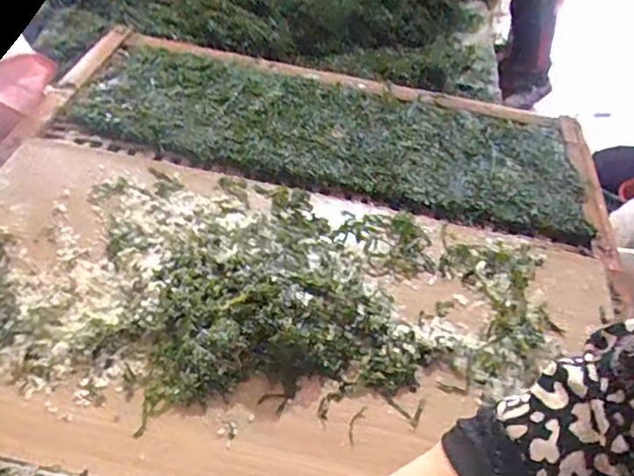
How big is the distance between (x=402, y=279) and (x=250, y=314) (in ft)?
0.60

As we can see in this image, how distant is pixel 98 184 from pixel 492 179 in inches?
20.20

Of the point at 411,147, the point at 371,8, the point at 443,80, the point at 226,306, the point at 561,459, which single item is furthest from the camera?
the point at 371,8

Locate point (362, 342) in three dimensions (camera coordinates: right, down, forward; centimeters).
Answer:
(4.3, 9.8, 49.6)

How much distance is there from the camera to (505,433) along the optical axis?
334 millimetres

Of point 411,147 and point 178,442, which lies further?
point 411,147

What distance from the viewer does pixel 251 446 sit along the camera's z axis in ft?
1.43

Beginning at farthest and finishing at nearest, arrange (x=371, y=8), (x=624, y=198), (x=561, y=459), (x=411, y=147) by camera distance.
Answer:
1. (x=624, y=198)
2. (x=371, y=8)
3. (x=411, y=147)
4. (x=561, y=459)

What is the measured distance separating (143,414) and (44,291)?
6.46 inches

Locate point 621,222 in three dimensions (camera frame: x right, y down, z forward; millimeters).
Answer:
(883, -45, 1524)

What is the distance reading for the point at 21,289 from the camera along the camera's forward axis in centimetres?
50.4

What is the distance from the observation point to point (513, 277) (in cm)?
57.8

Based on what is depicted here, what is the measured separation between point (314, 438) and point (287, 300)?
0.398 feet

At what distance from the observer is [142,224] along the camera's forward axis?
57.3 cm

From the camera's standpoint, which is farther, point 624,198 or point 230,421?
point 624,198

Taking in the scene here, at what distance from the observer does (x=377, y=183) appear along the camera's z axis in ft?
2.30

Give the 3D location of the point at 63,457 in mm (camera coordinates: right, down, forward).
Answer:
(-200, 173, 414)

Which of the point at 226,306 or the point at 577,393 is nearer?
the point at 577,393

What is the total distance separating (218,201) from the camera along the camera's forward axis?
0.60 meters

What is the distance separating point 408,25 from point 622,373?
48.03 inches

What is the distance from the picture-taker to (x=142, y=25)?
3.340 ft

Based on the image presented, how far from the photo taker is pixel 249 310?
470 millimetres

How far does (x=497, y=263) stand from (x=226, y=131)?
1.291ft
